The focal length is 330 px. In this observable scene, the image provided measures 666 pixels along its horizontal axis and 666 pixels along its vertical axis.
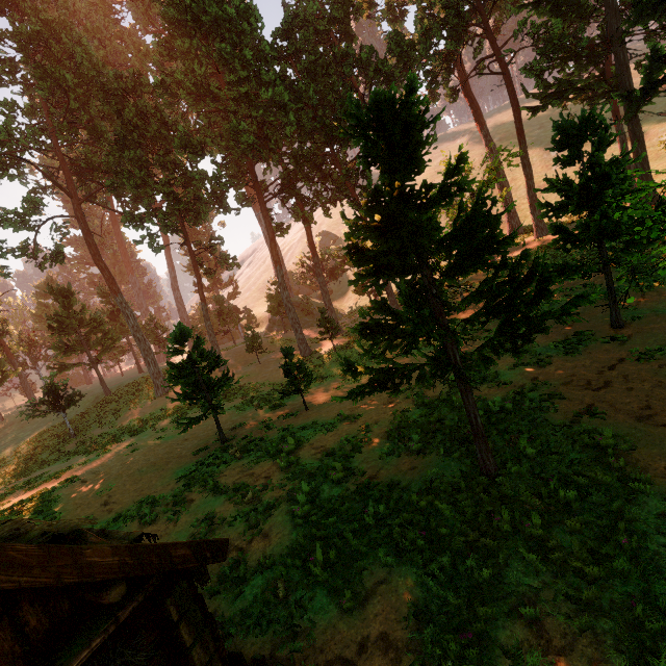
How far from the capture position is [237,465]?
44.9ft

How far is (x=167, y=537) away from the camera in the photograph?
10.4 metres

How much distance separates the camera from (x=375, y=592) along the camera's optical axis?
21.5 ft

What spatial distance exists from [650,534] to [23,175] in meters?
43.5

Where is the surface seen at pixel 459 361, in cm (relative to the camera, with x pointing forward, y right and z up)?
(742, 282, -64)

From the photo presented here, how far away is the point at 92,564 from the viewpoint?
3.49 metres

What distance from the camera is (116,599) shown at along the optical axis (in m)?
3.61

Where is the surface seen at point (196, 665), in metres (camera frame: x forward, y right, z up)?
(4.12, -1.69, -4.11)

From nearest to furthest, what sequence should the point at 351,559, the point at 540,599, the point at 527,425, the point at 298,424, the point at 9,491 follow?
the point at 540,599 < the point at 351,559 < the point at 527,425 < the point at 298,424 < the point at 9,491

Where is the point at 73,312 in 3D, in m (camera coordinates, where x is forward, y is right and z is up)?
(30.78, -24.00, 1.88)

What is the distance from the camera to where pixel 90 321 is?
32156 mm

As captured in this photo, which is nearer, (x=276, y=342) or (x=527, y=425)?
(x=527, y=425)

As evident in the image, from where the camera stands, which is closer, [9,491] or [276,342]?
[9,491]

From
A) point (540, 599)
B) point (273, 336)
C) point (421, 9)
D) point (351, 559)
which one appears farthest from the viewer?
point (273, 336)

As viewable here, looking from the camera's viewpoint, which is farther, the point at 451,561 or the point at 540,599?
the point at 451,561

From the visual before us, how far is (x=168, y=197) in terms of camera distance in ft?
81.4

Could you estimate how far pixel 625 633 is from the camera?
459cm

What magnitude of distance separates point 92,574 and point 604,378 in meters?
13.6

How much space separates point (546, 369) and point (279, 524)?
10.8 metres

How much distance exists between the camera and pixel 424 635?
551 cm

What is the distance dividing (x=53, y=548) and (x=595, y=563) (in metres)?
7.50

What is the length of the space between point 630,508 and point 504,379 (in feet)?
22.6

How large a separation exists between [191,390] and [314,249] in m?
17.7
